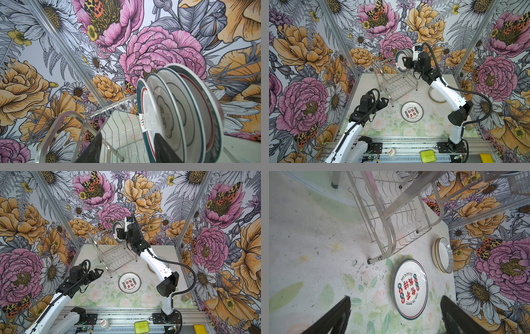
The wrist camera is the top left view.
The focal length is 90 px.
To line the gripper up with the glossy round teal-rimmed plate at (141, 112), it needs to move 4 centimeters right.
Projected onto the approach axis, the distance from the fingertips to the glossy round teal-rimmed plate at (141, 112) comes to 14 centimeters.
